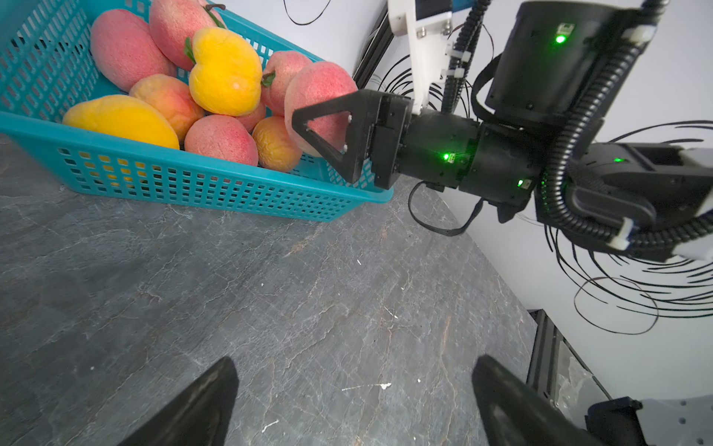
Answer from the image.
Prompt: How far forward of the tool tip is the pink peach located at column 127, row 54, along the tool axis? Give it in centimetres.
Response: 24.9 centimetres

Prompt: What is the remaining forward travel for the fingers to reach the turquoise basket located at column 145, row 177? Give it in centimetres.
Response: 15.1 centimetres

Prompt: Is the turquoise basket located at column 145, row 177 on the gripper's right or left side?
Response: left

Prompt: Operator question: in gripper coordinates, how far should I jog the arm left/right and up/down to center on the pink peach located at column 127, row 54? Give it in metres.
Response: 0.240 metres left; 0.120 metres up

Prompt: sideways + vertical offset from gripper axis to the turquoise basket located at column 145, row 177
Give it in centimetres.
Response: 18.4 centimetres left; 2.5 centimetres up

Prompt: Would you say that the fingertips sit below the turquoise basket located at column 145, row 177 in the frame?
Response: yes

